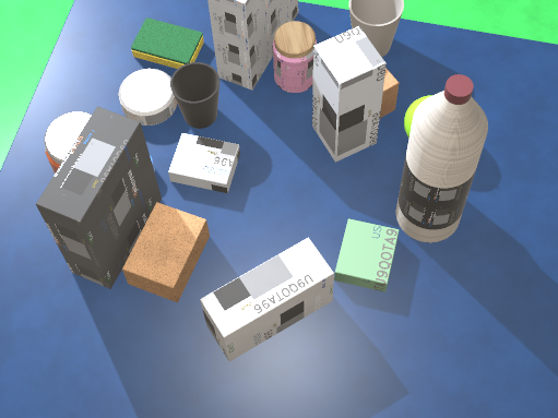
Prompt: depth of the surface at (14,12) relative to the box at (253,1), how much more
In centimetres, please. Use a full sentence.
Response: The depth of the surface at (14,12) minus the depth of the box at (253,1) comes out to 125 centimetres.

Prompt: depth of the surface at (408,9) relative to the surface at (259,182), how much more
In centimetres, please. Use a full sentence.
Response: The depth of the surface at (408,9) minus the depth of the surface at (259,182) comes out to 114 centimetres.

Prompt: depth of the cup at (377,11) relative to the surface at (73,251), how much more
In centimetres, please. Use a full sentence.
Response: The depth of the cup at (377,11) minus the depth of the surface at (73,251) comes out to 23 centimetres.

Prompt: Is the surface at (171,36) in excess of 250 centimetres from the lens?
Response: No

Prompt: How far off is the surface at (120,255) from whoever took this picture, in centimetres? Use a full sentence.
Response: The estimated depth of the surface at (120,255) from the camera is 128 centimetres.

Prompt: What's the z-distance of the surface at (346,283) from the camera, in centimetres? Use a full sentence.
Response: Seen from the camera, the surface at (346,283) lies at a depth of 129 centimetres.

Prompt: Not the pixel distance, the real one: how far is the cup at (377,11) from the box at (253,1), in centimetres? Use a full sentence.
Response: The cup at (377,11) and the box at (253,1) are 24 centimetres apart.

